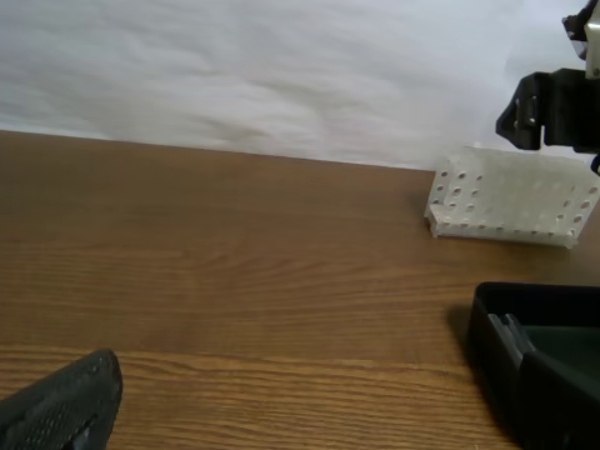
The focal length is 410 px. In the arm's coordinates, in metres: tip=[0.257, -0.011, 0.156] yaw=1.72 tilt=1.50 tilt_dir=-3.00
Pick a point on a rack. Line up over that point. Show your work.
Rack: pixel (513, 201)
Where the gripper would land: below the image
Offset right in the image ≈ 0.231 m
Offset up in the image ≈ 0.357 m
Image right, in the arm's axes = (cos(yaw), sin(yaw)) = (cos(1.72), sin(1.72)) = (-0.149, 0.989)
Image up, in the arm's axes = (-sin(yaw), cos(yaw)) = (-0.989, -0.149)
Move = offset right · image right + offset up · image up = 0.231 · (-0.149, 0.989) + 0.357 · (-0.989, -0.149) = (-0.387, 0.175) m
Target = tip + move = (0.257, -0.011) + (-0.387, 0.175) = (-0.130, 0.164) m
Distance to move = √((-0.387)² + 0.175²) = 0.425 m
Lined up before moving (within 0.02 m)? 0.425 ≥ 0.02, so no
